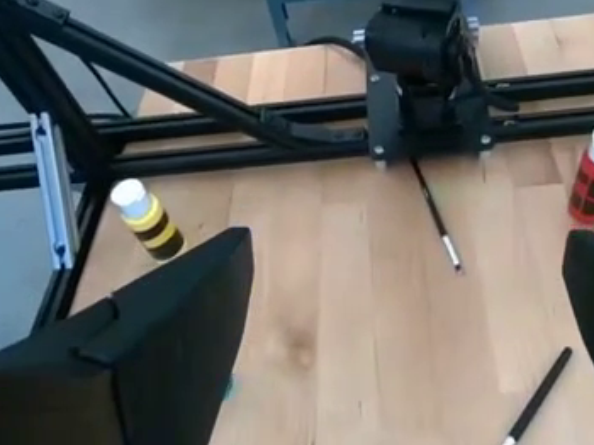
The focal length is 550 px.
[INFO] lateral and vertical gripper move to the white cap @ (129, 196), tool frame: 0.205 meters to the left, then 0.134 meters down
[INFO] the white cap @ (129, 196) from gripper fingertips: 0.405 meters
